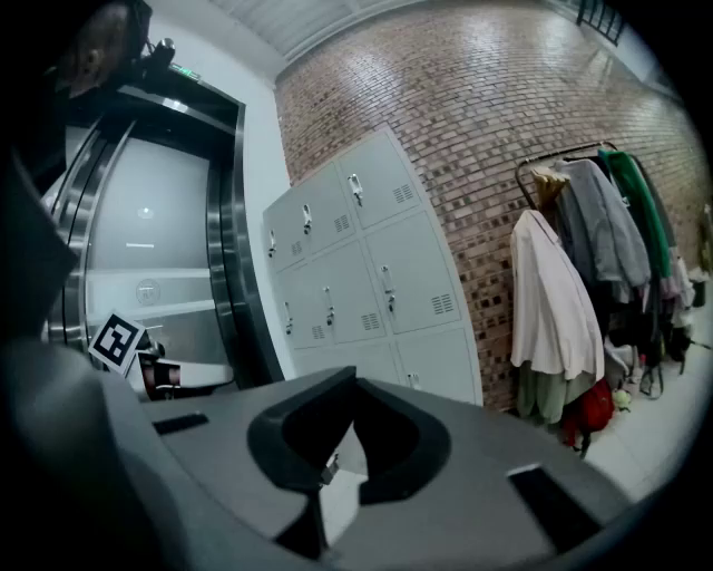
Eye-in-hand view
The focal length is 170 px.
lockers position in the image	368,278
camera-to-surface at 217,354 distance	0.725m
